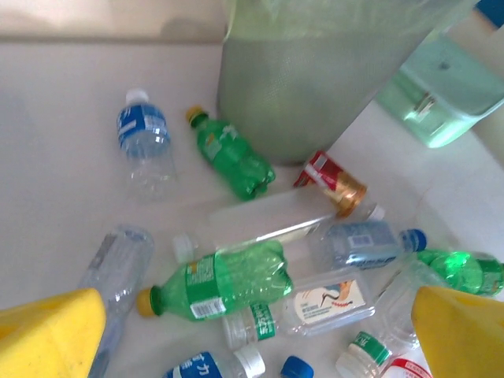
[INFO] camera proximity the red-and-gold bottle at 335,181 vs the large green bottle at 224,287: The large green bottle.
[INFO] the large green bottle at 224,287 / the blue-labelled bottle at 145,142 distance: 21.1 cm.
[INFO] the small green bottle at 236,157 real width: 5.9 cm.
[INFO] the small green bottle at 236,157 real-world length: 16.2 cm.
